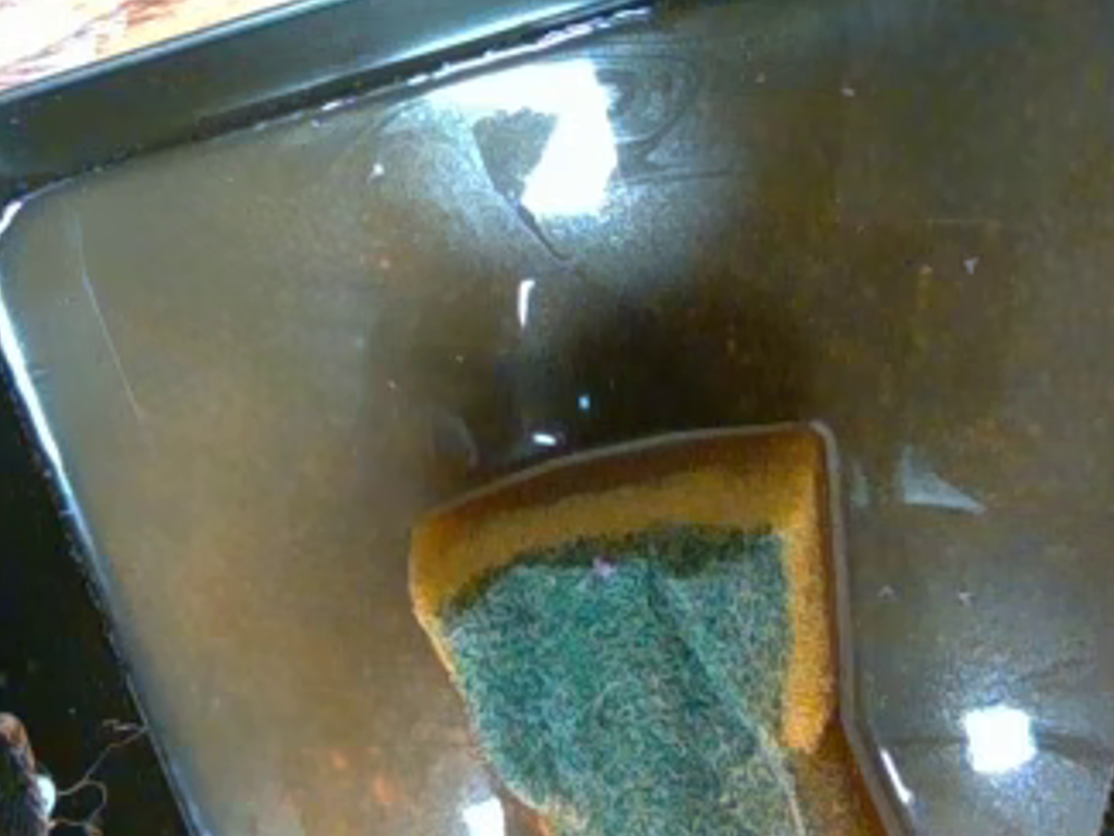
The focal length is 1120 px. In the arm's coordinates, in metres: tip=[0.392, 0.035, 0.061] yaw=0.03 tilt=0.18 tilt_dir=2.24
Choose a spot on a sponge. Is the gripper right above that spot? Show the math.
Sponge: at (625, 577)
Where the gripper would land: (598, 596)
Error right in the picture ≈ 0.003 m
Error up in the picture ≈ 0.003 m
Picture right, in the arm's axes = (cos(yaw), sin(yaw)) = (cos(0.03), sin(0.03)) = (1.000, 0.030)
Picture up, in the arm's axes = (-sin(yaw), cos(yaw)) = (-0.030, 1.000)
Move = error right × picture right + error up × picture up = 0.003 × (1.000, 0.030) + 0.003 × (-0.030, 1.000) = (0.003, 0.003) m
Target = tip + move = (0.392, 0.035) + (0.003, 0.003) = (0.395, 0.038) m
Length of the move = √(0.003² + 0.003²) = 0.004 m
Lined up (within 0.02 m)? 0.004 < 0.02, so yes
